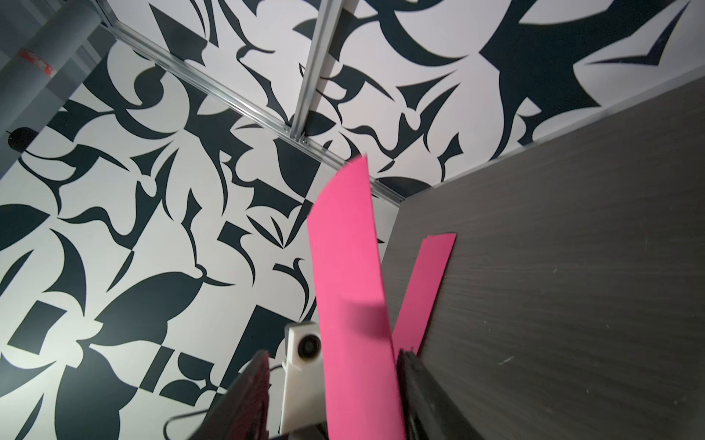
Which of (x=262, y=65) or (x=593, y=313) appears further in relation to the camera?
(x=262, y=65)

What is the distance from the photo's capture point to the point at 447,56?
39.8 cm

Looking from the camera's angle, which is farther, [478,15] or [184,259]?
[184,259]

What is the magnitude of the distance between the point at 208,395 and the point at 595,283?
78.5cm

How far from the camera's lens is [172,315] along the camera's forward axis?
0.61 meters

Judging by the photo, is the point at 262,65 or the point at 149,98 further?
the point at 149,98

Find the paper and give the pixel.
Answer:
(349, 285)

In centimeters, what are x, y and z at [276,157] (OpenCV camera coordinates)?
(-19.8, -18.5, 75.2)

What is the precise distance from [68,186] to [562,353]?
0.96 m

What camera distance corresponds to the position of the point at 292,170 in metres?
0.76

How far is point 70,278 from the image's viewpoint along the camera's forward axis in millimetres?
559

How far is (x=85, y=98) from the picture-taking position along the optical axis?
607mm

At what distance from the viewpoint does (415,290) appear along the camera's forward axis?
555mm

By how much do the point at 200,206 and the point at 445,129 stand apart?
0.64 metres

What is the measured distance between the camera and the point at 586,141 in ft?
1.14

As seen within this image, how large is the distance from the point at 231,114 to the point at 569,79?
0.75m

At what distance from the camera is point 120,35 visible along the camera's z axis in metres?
0.63

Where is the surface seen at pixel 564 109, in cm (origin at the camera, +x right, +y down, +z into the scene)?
(35.7, -16.7, 39.2)
